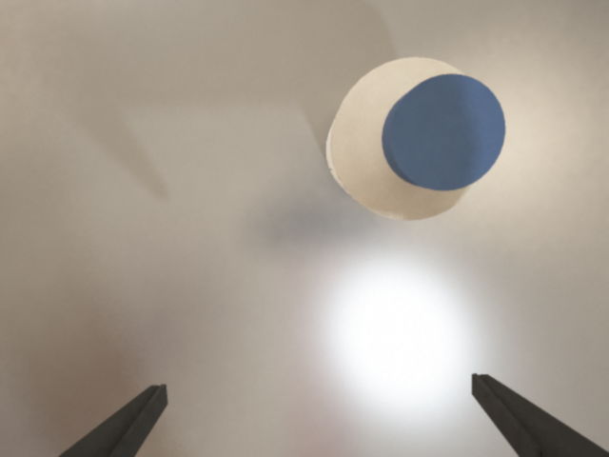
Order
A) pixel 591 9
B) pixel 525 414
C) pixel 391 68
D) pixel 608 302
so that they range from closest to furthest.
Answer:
pixel 525 414 → pixel 391 68 → pixel 591 9 → pixel 608 302

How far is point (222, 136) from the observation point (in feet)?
0.73

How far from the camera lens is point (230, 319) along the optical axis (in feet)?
0.79

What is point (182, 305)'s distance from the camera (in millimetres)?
241

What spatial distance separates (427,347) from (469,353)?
2.7cm

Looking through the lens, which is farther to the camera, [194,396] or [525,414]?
[194,396]

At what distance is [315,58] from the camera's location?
21.3cm

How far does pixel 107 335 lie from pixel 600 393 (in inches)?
12.69

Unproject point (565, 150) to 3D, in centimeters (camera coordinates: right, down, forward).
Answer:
(15.1, -4.5, 21.7)

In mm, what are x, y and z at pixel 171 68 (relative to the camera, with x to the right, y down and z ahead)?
(-76, -92, 216)

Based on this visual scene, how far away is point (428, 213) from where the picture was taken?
0.14 meters

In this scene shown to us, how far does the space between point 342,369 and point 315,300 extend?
0.166 feet

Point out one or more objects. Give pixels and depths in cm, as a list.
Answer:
- bottle (415, 138): 9.9 cm

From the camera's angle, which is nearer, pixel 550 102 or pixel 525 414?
pixel 525 414

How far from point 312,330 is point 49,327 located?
172 millimetres

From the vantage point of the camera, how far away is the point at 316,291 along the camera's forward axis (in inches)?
9.31

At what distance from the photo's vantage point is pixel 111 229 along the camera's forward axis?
234mm

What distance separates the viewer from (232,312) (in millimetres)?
241
